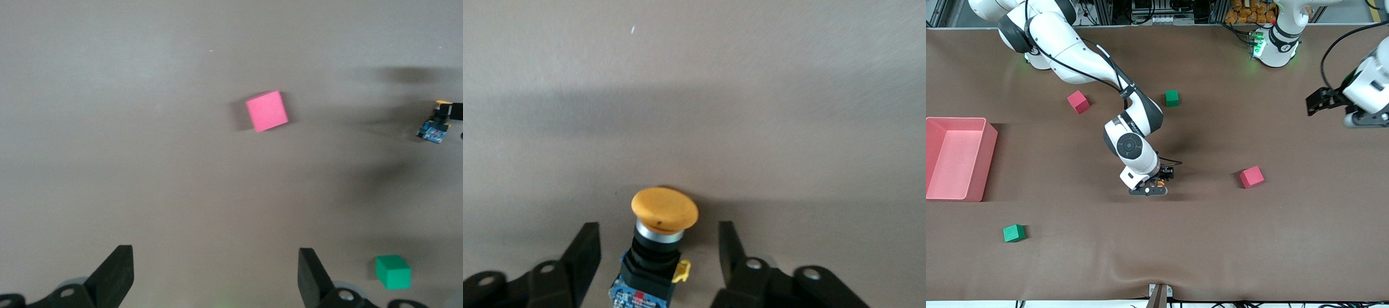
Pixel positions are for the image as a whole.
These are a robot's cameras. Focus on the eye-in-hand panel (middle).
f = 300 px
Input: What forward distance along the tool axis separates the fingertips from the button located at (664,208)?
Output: Around 0.6 cm
